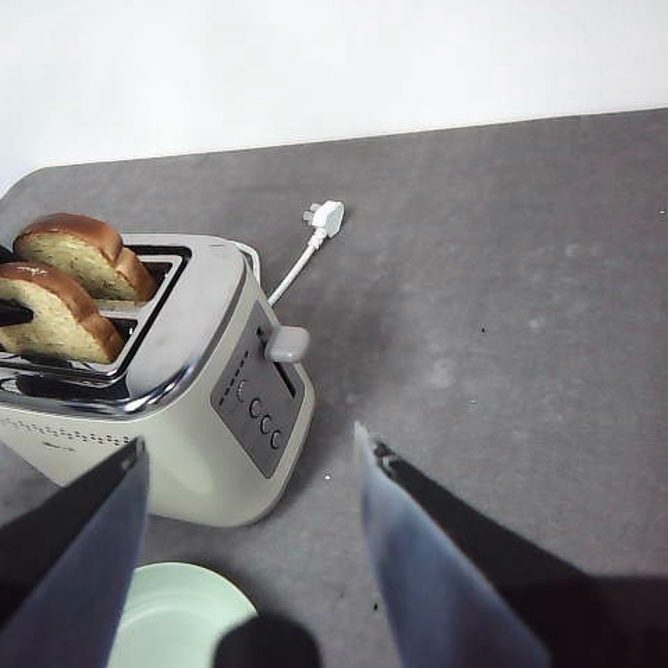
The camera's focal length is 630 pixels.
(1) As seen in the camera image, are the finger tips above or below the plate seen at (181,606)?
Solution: Above.
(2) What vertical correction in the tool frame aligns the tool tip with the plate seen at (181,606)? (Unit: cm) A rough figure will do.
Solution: down 28
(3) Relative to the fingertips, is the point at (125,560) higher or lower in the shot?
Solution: Lower.
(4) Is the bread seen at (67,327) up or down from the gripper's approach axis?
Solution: down
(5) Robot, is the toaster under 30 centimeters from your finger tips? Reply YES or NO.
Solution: YES.
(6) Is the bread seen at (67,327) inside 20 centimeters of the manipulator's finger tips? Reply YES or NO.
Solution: NO.
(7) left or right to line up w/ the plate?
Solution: left
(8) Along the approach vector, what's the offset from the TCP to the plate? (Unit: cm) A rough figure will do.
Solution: 24
